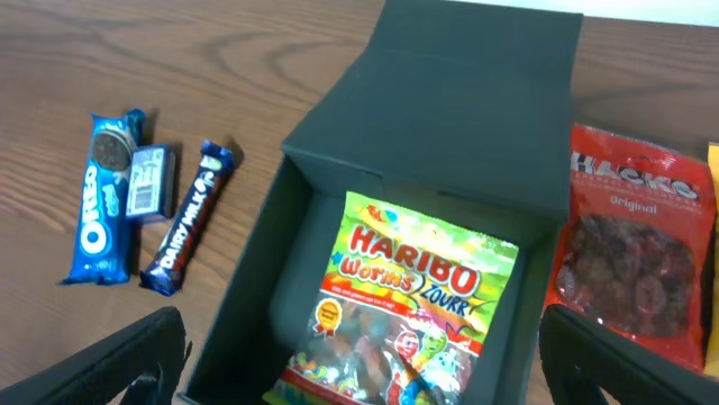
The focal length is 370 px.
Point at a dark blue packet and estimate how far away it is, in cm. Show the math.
Pixel: (163, 276)
Edges: (155, 290), (225, 147)
Size in pixels = sqrt((225 - 155)^2 + (290 - 147)^2) = 159 px
Actual size ≈ 14.7 cm
Depth = focal length * actual size / size in pixels = 370 * 14.7 / 159 = 34.2 cm
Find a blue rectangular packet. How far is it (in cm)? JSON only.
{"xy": [103, 234], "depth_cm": 33.7}
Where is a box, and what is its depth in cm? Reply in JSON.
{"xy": [433, 134], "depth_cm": 28.1}
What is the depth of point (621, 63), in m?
0.330
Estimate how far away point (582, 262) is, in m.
0.258
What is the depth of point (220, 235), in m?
0.351
